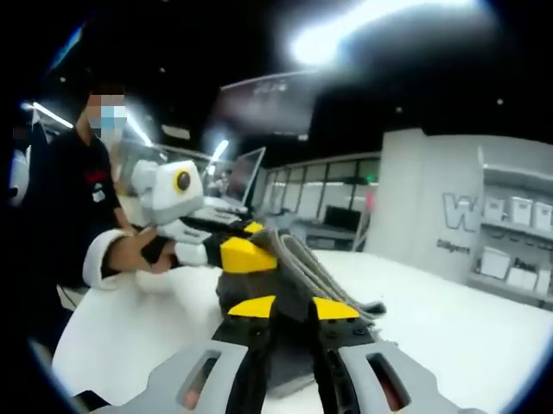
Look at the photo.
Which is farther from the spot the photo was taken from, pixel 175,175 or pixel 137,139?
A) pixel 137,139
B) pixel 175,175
A)
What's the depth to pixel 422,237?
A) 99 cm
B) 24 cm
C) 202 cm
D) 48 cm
C)
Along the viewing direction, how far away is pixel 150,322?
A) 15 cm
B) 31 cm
A)
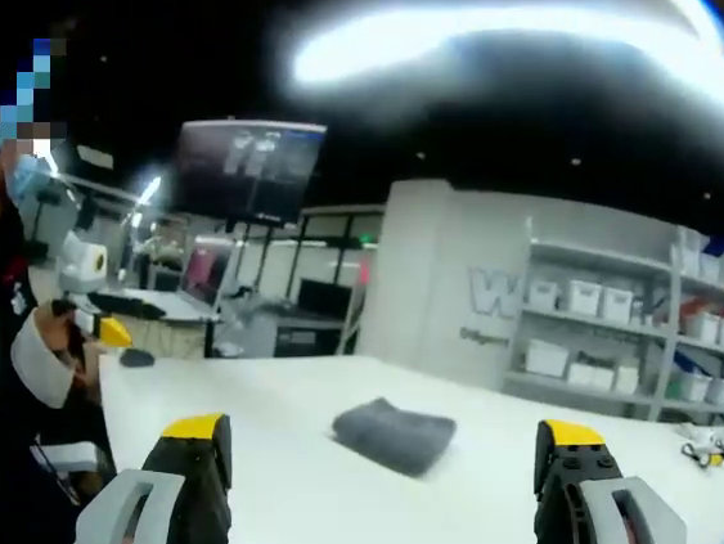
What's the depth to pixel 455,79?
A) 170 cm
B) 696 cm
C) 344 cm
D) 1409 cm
A)
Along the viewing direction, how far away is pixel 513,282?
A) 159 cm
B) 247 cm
B)
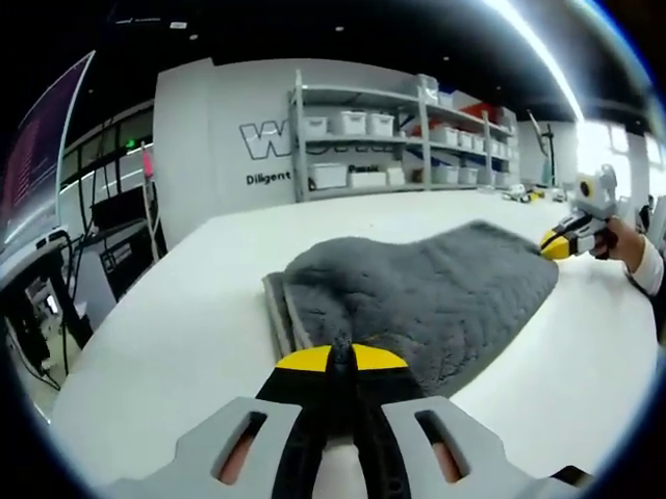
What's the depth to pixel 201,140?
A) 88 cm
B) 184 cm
B)
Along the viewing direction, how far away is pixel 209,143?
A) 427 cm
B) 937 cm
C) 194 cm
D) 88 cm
C)
